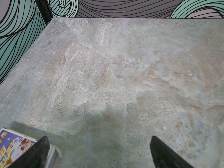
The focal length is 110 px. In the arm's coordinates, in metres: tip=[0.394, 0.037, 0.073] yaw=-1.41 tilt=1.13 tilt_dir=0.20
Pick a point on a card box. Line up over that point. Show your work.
Card box: at (4, 147)
Going straight down, the gripper lands at: (102, 150)
Gap right in the picture: about -0.129 m
Gap up in the picture: about 0.005 m
Picture right, in the arm's axes = (cos(yaw), sin(yaw)) = (cos(-1.41), sin(-1.41)) = (0.160, -0.987)
Picture up, in the arm's axes = (-sin(yaw), cos(yaw)) = (0.987, 0.160)
Move = gap right * picture right + gap up * picture up = -0.129 * (0.160, -0.987) + 0.005 * (0.987, 0.160) = (-0.016, 0.128) m
Goal = tip + move = (0.394, 0.037) + (-0.016, 0.128) = (0.378, 0.165) m
Distance to move = sqrt((-0.016)^2 + 0.128^2) = 0.129 m
Lined up before the move (within 0.02 m)? 0.129 >= 0.02, so no
